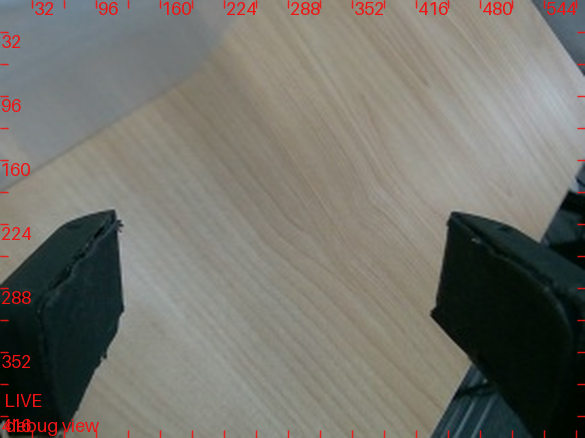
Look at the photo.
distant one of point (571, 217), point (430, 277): point (571, 217)
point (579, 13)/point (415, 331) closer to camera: point (415, 331)
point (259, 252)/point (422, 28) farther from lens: point (422, 28)
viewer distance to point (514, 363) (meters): 0.079
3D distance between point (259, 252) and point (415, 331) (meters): 0.107
